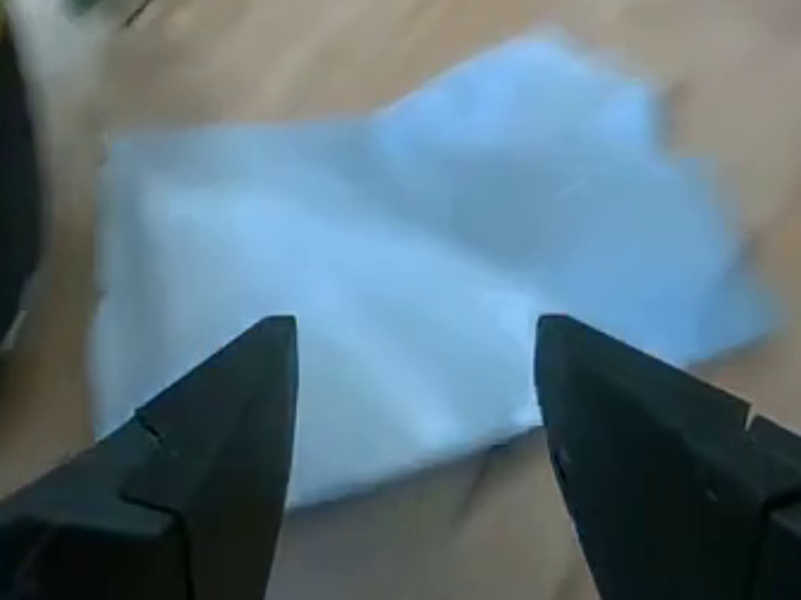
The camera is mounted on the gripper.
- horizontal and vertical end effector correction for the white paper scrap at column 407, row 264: left 0 millimetres; up 7 millimetres
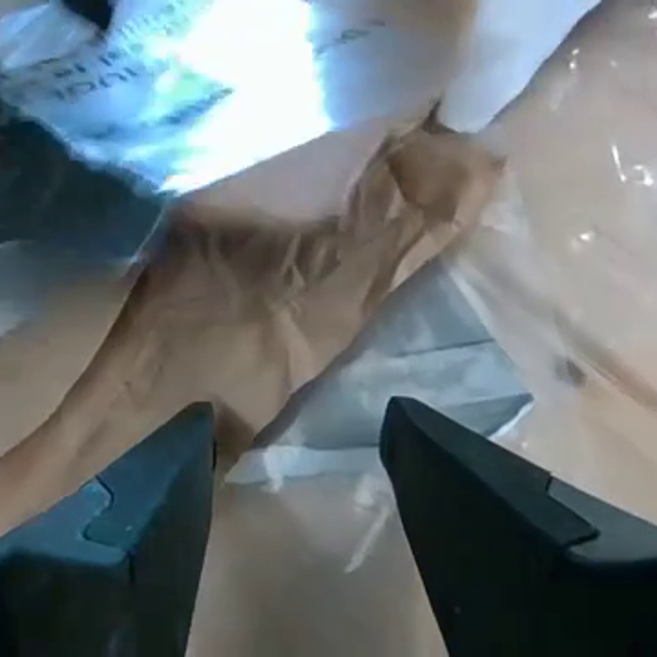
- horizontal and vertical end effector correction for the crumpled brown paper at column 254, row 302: left 10 millimetres; up 17 millimetres
